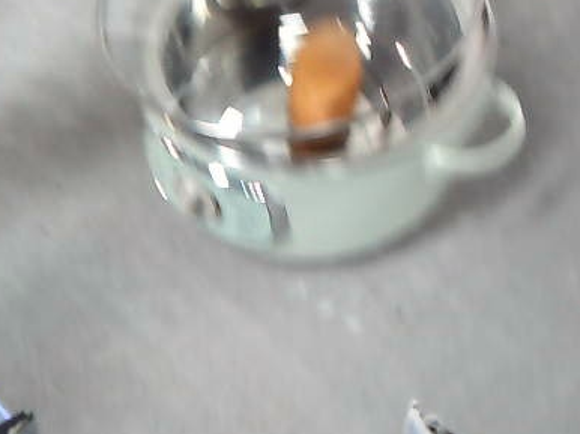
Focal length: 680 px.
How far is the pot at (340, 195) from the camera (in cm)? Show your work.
Actual span: about 24.4 cm
Edge pixels: (140, 102), (519, 102)
Apparent span = 519 - 140 = 379 px
Distance = focal length * actual span / apparent span = 680 * 24.4 / 379 = 43.8 cm
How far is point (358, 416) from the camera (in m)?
0.473
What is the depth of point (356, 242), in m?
0.485
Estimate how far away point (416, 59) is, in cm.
51.3
